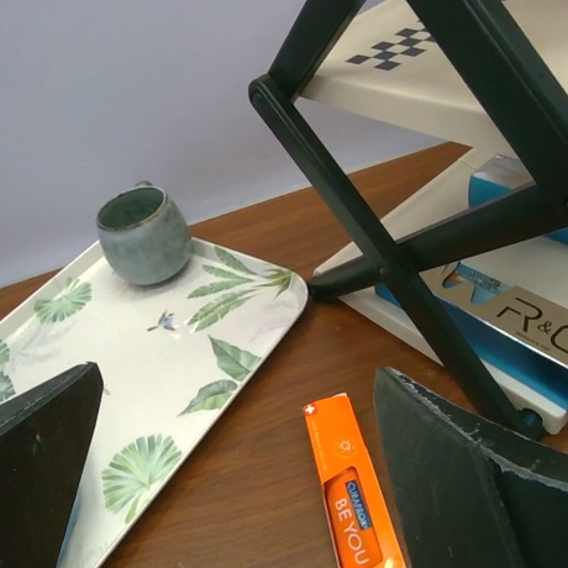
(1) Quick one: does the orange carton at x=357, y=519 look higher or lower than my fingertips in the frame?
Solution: lower
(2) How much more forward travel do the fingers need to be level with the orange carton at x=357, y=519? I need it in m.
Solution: approximately 0.019 m
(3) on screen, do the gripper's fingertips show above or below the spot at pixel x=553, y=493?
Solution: above
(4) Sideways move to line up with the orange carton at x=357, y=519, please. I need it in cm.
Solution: right: 6.9 cm
